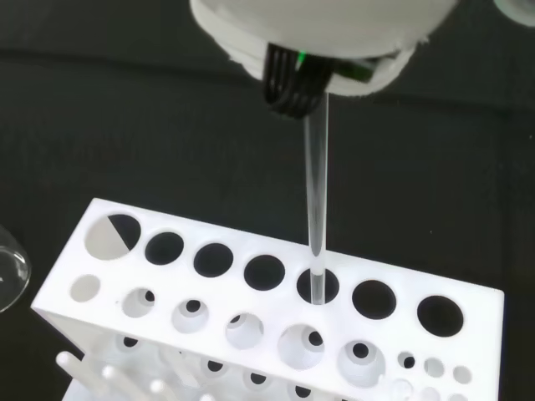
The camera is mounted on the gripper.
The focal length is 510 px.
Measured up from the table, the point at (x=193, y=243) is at 8.9cm.
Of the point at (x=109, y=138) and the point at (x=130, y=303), the point at (x=109, y=138) is lower.
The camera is 33.3cm above the table.
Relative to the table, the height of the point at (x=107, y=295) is 9.0cm.
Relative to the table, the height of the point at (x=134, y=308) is 8.0cm.
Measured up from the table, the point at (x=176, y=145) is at 0.0cm.
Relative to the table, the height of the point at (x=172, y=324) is 9.0cm.
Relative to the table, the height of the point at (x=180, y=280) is 9.0cm.
